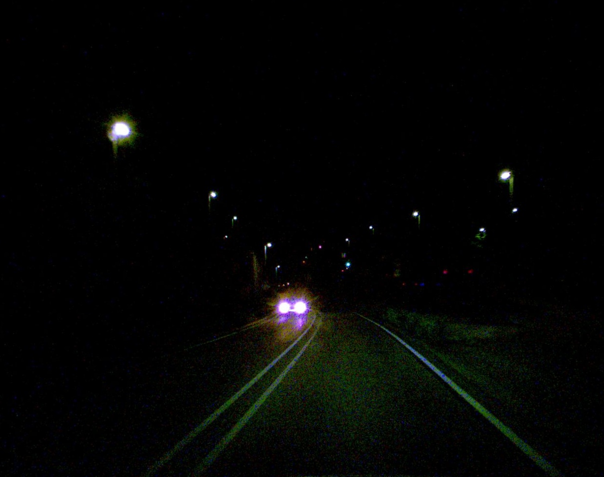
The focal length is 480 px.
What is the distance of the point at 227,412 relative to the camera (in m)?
6.25

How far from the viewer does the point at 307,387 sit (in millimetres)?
7838

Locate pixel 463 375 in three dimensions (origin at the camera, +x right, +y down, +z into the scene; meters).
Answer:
(2.97, 2.48, 8.38)

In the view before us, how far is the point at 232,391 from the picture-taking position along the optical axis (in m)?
7.71

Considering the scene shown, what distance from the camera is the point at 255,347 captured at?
46.9 feet

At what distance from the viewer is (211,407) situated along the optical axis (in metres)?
6.62

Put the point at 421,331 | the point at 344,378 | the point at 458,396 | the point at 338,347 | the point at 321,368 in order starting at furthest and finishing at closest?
the point at 421,331, the point at 338,347, the point at 321,368, the point at 344,378, the point at 458,396

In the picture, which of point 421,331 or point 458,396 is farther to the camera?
point 421,331

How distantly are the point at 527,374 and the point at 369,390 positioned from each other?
2.58 metres

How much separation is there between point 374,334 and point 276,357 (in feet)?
24.7

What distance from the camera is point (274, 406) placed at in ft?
21.3

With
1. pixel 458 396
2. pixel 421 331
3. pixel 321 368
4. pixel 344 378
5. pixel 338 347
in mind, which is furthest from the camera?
pixel 421 331

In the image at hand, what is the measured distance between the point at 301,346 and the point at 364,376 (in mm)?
5766

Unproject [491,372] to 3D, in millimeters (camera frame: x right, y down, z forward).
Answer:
(3217, 2238, 7669)

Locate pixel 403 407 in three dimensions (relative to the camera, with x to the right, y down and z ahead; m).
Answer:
(1.33, 2.21, 6.09)

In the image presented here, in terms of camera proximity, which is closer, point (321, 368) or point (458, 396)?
point (458, 396)

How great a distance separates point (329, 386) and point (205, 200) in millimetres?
45096

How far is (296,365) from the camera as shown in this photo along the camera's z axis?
34.0 ft

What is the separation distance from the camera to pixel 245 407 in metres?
6.51

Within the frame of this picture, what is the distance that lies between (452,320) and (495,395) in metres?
7.74

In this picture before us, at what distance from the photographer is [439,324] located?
14.7 meters

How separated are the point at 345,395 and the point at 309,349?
20.5ft

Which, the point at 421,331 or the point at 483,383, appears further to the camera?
the point at 421,331
